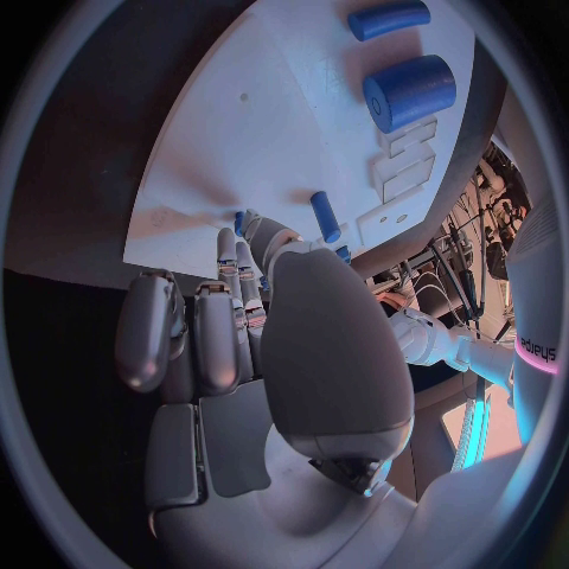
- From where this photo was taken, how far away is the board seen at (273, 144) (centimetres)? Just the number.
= 9.9
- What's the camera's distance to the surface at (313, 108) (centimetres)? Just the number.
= 8.0
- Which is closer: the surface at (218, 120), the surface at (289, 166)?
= surface at (218, 120)
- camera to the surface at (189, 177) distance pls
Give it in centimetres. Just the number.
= 9.9
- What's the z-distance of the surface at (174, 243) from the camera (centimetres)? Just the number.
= 15.6
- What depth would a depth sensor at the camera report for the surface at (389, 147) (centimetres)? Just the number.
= 10.3
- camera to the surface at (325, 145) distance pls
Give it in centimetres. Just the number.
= 10.7
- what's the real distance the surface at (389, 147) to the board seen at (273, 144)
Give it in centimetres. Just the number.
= 10.5
